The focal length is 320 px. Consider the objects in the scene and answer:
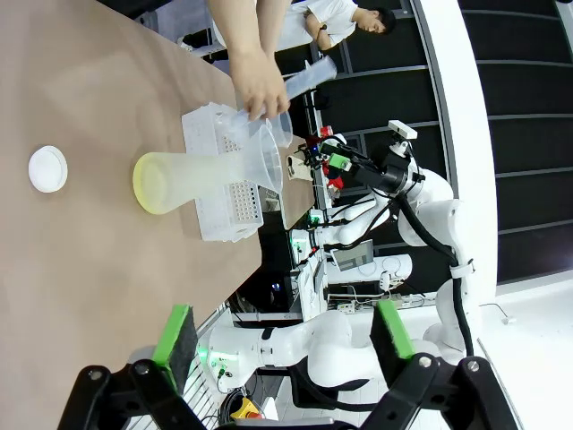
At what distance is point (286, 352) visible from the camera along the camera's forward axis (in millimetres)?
811

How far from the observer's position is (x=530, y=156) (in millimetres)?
3667

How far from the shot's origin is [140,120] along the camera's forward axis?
492 mm

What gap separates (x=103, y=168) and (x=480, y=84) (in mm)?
4720

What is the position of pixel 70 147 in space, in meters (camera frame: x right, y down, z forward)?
(-0.272, -0.093, 0.341)

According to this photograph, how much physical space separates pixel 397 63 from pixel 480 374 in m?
4.80

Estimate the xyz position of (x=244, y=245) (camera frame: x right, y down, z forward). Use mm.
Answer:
(-111, 68, 887)

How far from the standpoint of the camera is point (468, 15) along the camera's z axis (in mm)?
3428

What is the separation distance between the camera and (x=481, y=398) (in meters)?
0.08

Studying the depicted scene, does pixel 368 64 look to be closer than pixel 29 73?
No

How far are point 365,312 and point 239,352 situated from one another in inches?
165.63

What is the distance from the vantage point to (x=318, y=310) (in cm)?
232.8

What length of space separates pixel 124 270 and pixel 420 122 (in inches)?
179.03

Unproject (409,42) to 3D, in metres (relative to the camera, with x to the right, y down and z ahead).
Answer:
(1.774, -2.546, 3.904)

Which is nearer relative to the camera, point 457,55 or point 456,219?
point 456,219

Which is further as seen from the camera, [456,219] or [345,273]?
[345,273]

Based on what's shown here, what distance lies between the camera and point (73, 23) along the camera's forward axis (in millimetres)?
325

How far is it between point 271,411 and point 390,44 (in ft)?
15.16

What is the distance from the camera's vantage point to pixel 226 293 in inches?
29.09

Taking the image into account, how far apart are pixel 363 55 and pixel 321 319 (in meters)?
4.32

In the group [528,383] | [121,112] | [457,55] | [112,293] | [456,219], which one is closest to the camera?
[112,293]

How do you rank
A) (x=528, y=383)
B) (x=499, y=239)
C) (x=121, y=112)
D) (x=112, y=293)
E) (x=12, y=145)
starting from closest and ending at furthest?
(x=12, y=145) → (x=112, y=293) → (x=121, y=112) → (x=528, y=383) → (x=499, y=239)

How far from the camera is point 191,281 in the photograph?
60.1 cm
